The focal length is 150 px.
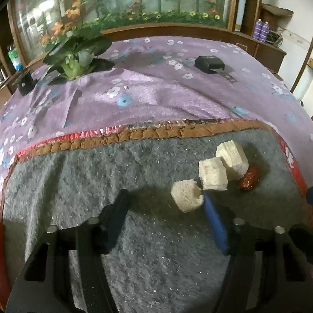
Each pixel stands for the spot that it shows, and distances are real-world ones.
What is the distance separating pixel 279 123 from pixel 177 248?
0.233m

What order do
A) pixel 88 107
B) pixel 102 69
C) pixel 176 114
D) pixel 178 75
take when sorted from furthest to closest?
pixel 102 69 → pixel 178 75 → pixel 88 107 → pixel 176 114

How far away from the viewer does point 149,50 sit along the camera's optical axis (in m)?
0.328

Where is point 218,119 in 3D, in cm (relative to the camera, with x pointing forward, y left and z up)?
(16.3, -7.4, 4.5)

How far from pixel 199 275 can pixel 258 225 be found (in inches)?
2.73

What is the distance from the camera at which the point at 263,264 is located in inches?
1.88

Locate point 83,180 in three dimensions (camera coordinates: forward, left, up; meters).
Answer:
(0.133, 0.073, -0.024)

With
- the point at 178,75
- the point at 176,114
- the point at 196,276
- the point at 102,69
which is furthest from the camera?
the point at 102,69

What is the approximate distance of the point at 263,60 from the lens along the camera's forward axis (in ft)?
2.835

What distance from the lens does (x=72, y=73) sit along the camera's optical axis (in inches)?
9.47

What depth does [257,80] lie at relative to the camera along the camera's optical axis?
23.9 centimetres

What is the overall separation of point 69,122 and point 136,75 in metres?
0.129

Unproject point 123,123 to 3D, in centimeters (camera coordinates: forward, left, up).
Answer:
(16.9, 4.0, 3.9)

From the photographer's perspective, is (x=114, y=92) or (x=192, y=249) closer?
(x=192, y=249)

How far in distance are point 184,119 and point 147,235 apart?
5.06 inches

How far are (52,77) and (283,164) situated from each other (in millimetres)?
547

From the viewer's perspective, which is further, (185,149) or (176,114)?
(176,114)

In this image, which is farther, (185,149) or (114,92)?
(114,92)

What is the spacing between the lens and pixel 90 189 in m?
0.129

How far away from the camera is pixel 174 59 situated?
28.9cm

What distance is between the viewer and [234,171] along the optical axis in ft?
0.369

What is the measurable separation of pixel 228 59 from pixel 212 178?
1.206 ft

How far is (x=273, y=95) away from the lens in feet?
0.692
